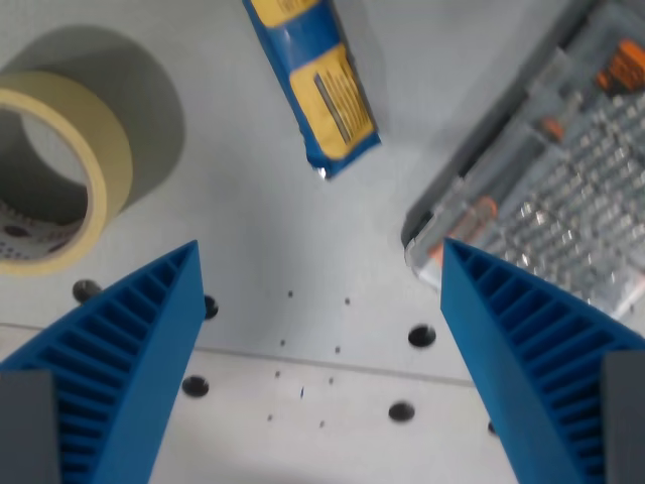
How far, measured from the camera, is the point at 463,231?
34.2cm

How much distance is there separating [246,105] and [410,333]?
175 millimetres

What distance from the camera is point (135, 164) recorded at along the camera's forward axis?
0.34m

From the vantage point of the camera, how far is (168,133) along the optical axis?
335mm

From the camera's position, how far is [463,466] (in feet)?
1.42

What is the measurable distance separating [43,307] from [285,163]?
177 millimetres

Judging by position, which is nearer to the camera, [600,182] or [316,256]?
[600,182]

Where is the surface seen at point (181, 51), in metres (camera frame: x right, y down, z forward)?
(-0.074, -0.102, 0.317)

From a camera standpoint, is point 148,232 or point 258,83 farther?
point 148,232

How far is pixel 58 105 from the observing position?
28.9 cm

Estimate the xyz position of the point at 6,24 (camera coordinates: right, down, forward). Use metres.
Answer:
(-0.162, -0.114, 0.311)

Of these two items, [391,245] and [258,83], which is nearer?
[258,83]

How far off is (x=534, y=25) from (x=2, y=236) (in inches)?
11.72

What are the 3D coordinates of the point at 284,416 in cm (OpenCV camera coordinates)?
(-2.8, 11.4, 41.4)

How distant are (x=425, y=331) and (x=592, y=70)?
0.586ft

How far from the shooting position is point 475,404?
1.353ft

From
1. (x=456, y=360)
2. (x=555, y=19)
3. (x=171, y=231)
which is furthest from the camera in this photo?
(x=456, y=360)

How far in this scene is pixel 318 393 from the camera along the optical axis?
16.02 inches

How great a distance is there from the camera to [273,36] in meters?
0.29

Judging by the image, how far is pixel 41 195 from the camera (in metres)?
0.35

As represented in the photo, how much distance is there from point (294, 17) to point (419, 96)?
0.08m

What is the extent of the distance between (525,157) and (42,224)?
0.890 feet

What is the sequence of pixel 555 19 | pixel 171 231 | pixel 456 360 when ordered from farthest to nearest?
pixel 456 360 > pixel 171 231 > pixel 555 19
